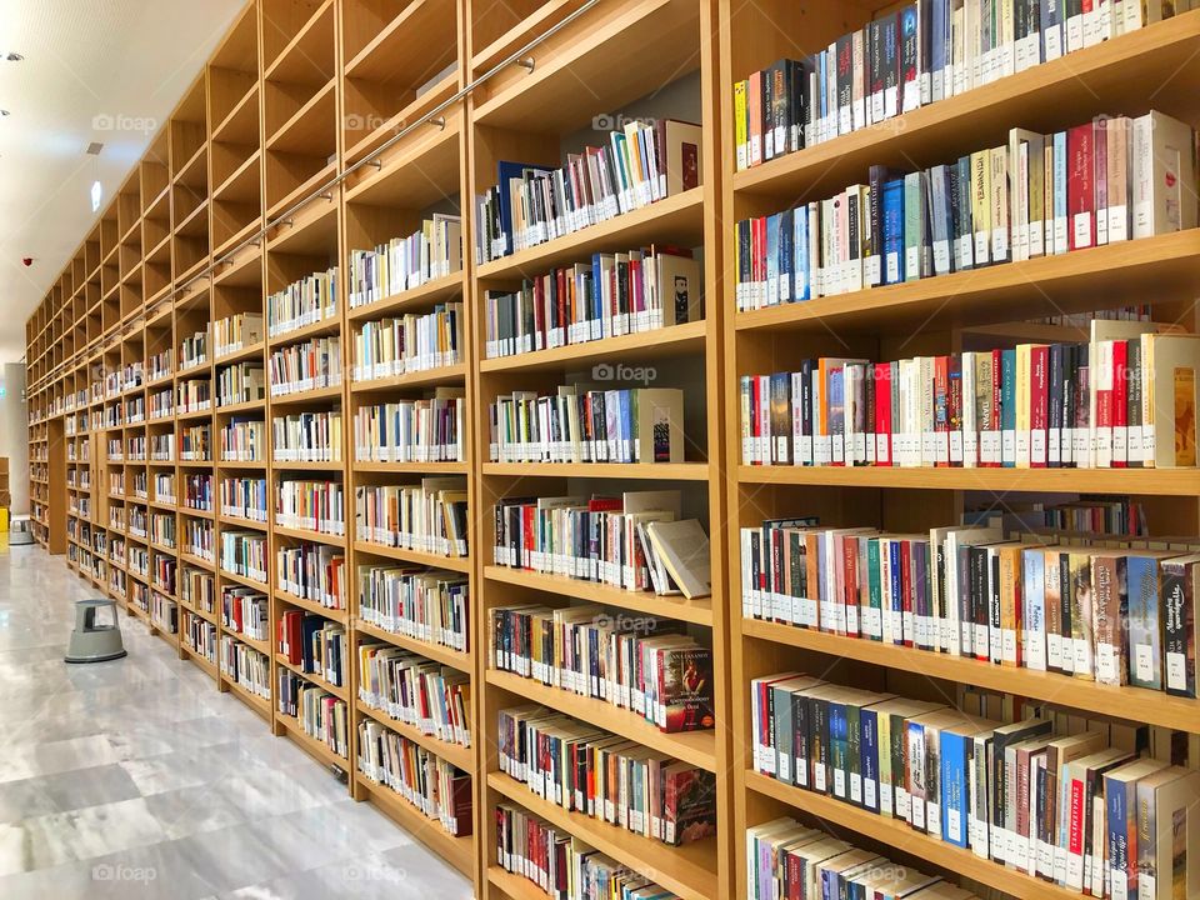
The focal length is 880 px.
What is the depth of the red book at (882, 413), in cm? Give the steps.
Opposite edges: (882, 362), (882, 466)
Real span ≈ 21.7 cm
Span in pixels = 466 - 362 = 104 px
Depth = focal length * real span / span in pixels = 880 * 21.7 / 104 = 183.6 cm
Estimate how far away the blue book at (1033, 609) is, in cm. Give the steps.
Opposite edges: (1033, 548), (1034, 669)
Real span ≈ 21.9 cm
Span in pixels = sqrt((1034 - 1033)^2 + (669 - 548)^2) = 121 px
Depth = focal length * real span / span in pixels = 880 * 21.9 / 121 = 159.3 cm
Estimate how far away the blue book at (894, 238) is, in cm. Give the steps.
Opposite edges: (893, 179), (893, 283)
Real span ≈ 21.5 cm
Span in pixels = 283 - 179 = 104 px
Depth = focal length * real span / span in pixels = 880 * 21.5 / 104 = 181.9 cm
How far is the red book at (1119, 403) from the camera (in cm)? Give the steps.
Opposite edges: (1119, 340), (1118, 467)
Real span ≈ 21.1 cm
Span in pixels = sqrt((1119 - 1118)^2 + (467 - 340)^2) = 127 px
Depth = focal length * real span / span in pixels = 880 * 21.1 / 127 = 146.2 cm
